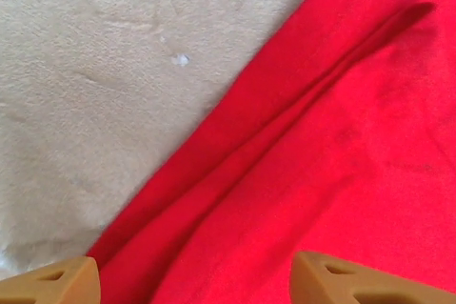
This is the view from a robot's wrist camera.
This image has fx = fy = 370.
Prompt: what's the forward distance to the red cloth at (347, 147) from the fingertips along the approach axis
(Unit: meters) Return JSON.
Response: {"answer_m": 0.041}

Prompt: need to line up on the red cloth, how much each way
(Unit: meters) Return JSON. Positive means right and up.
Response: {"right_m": 0.052, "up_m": 0.014}

